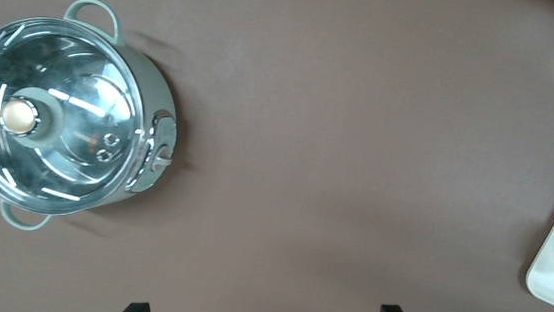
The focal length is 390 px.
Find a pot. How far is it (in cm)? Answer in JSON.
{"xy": [36, 159], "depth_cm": 53.9}
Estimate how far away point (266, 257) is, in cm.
63.0
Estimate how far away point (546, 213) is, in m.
0.611
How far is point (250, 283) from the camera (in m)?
0.635
